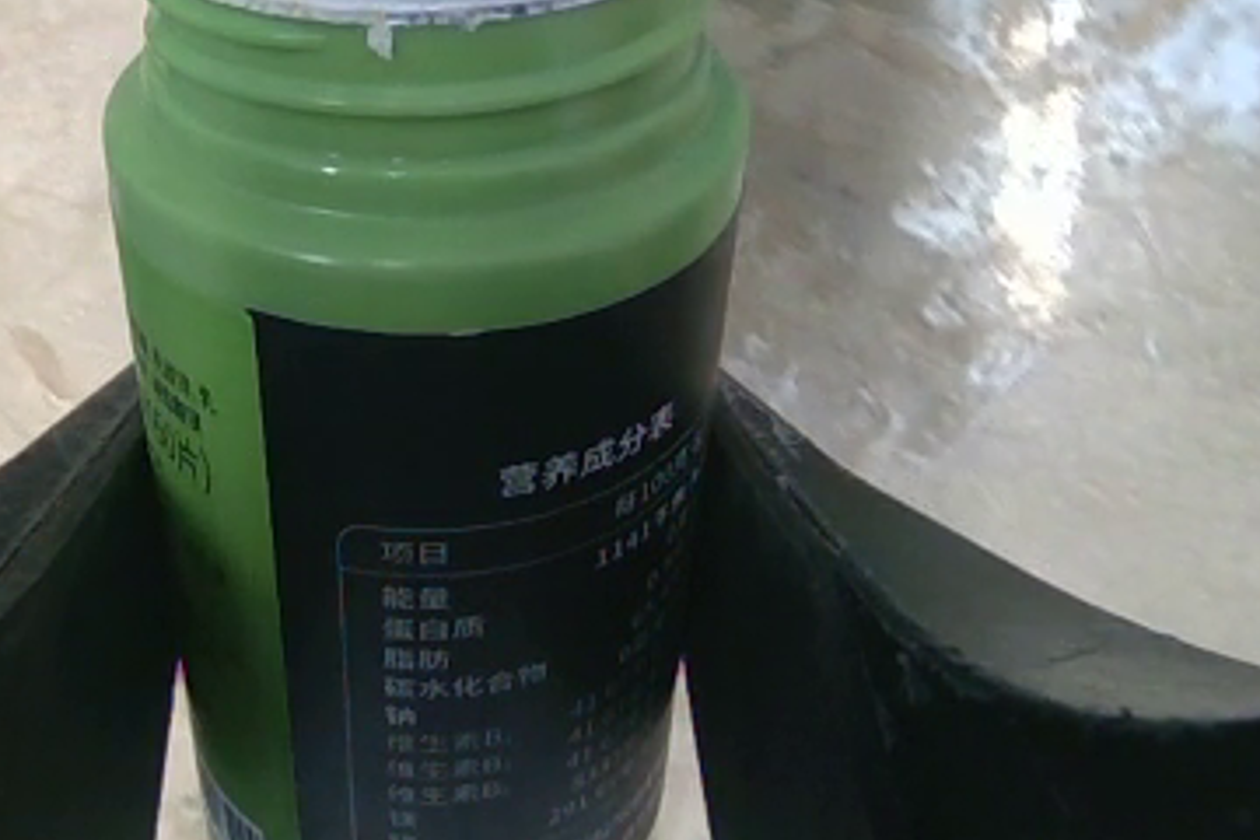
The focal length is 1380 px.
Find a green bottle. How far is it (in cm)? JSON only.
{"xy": [432, 113], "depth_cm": 8.5}
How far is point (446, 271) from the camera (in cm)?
8.7
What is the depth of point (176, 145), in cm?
9.4
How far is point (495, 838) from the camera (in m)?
0.116
